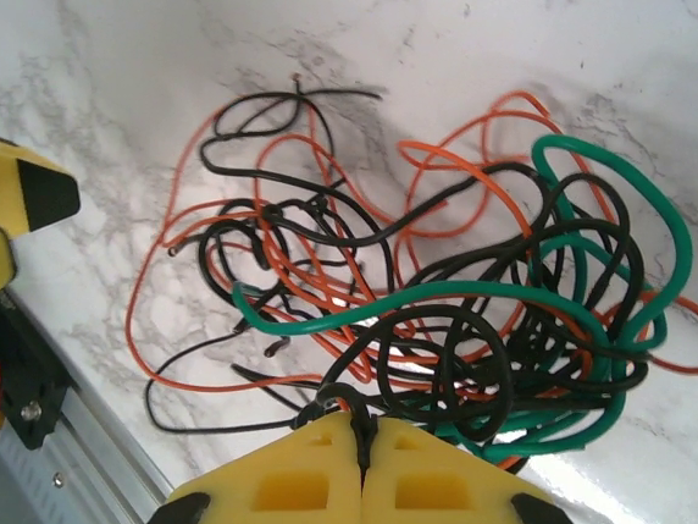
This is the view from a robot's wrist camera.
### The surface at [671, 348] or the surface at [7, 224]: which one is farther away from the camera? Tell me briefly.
The surface at [7, 224], I'd say.

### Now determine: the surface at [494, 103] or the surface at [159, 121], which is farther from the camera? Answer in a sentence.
The surface at [159, 121] is the more distant one.

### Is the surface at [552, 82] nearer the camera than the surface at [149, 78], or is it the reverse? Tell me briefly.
The surface at [552, 82], I think.

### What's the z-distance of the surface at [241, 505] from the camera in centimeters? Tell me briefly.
6.3 cm.

